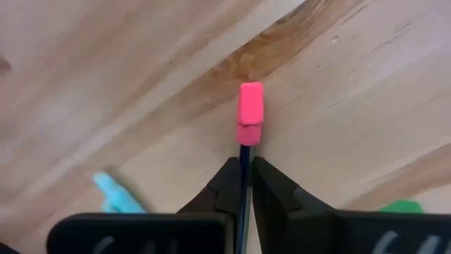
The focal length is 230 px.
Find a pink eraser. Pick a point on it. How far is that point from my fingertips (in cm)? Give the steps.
Where the fingertips would meet: at (248, 168), depth ≈ 11.0 cm
Pink eraser: at (249, 113), depth ≈ 9.1 cm
Forward = object depth - fingertip depth = 9.1 - 11.0 = -1.9 cm
Right of the fingertips ≈ -0.1 cm
Down from the fingertips ≈ -2.5 cm
Total distance = sqrt(forward^2 + right^2 + down^2) = sqrt((-1.9)^2 + (-0.1)^2 + (-2.5)^2) = 3.1 cm
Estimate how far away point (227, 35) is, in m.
0.086
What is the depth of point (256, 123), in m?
0.092
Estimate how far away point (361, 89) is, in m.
0.097
